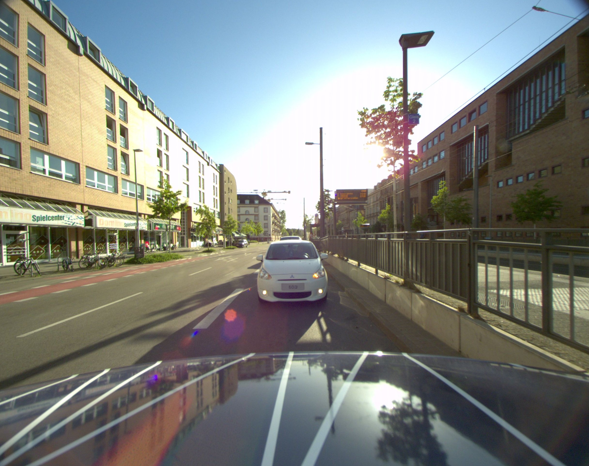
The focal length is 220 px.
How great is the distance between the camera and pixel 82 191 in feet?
60.0

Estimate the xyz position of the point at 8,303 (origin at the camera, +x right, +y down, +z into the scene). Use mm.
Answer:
(-8683, 2140, 6504)

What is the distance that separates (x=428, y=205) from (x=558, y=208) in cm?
2394

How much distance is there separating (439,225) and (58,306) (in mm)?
48754

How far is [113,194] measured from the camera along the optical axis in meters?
21.4

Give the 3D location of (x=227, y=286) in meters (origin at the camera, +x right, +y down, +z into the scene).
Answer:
(-2.42, 1.93, 7.87)

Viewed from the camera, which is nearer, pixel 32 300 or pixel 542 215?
pixel 32 300

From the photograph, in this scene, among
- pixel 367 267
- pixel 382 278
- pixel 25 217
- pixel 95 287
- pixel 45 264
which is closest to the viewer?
pixel 382 278

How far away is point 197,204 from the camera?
133 feet

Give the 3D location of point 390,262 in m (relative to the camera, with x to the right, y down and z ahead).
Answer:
(1.96, 0.60, 4.51)

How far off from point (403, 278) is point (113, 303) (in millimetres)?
7585

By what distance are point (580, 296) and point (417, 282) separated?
6.78 feet

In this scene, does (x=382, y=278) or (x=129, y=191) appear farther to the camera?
(x=129, y=191)

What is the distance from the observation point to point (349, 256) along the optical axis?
7842 millimetres

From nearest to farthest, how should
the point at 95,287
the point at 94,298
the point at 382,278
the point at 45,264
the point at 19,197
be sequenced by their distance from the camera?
1. the point at 382,278
2. the point at 94,298
3. the point at 95,287
4. the point at 19,197
5. the point at 45,264

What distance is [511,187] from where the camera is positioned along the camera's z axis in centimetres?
2768

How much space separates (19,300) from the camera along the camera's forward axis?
6805mm

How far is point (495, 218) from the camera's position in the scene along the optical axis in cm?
2971

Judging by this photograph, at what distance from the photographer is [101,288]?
8.29 m

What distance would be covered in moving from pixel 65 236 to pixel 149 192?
14172 millimetres

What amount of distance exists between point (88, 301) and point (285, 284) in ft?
20.5

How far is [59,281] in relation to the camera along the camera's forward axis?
1029 centimetres

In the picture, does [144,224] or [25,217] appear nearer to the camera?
[25,217]
